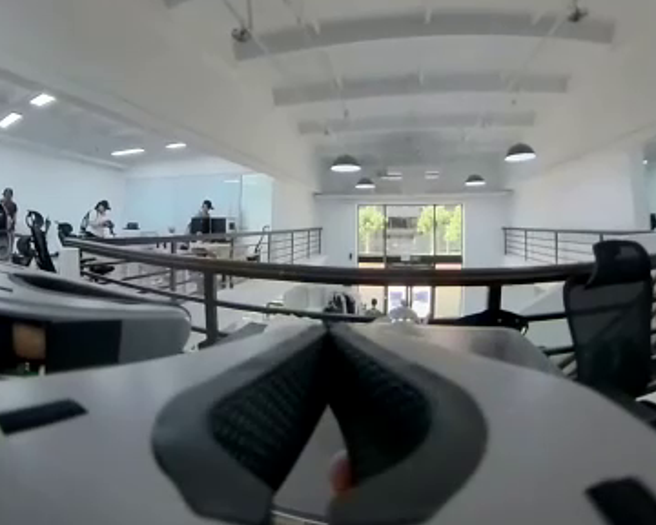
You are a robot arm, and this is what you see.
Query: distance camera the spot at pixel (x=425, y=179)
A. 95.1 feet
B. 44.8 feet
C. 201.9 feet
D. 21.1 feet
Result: D.
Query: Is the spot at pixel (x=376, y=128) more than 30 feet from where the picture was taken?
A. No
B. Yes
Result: A.
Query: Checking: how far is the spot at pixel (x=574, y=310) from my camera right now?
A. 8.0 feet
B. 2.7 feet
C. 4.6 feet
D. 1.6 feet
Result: B.
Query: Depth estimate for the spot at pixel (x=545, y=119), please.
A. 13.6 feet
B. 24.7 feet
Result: A.
